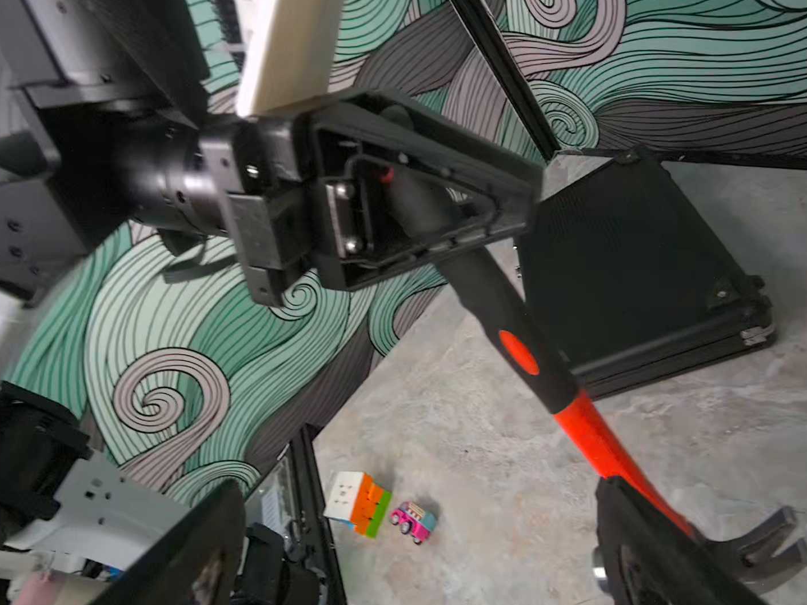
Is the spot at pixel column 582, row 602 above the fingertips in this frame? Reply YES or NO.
NO
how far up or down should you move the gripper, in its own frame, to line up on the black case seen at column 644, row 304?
Down by 109 millimetres
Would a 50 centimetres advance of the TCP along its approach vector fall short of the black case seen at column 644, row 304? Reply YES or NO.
NO
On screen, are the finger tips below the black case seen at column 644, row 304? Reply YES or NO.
YES
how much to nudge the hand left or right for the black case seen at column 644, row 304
Right by 235 millimetres
